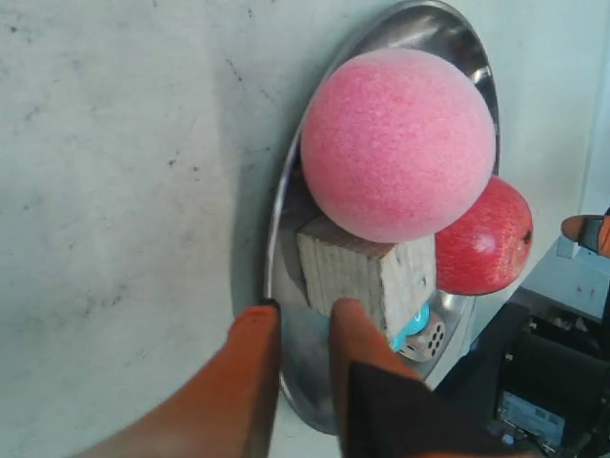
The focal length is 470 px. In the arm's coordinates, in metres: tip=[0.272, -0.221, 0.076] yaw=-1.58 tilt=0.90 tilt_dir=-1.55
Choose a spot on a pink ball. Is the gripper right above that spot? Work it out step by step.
Pink ball: pixel (398, 135)
Where the gripper would land: (136, 252)
Offset right in the image: about 0.062 m
Offset up in the image: about 0.041 m
Image right, in the arm's axes = (cos(yaw), sin(yaw)) = (cos(-1.58), sin(-1.58)) = (-0.009, -1.000)
Image up, in the arm's axes = (-sin(yaw), cos(yaw)) = (1.000, -0.009)
Move = offset right * image right + offset up * image up = 0.062 * (-0.009, -1.000) + 0.041 * (1.000, -0.009) = (0.040, -0.062) m
Goal = tip + move = (0.272, -0.221) + (0.040, -0.062) = (0.312, -0.283) m
Distance to move = sqrt(0.040^2 + (-0.062)^2) = 0.074 m
Lined up (within 0.02 m)? 0.074 >= 0.02, so no
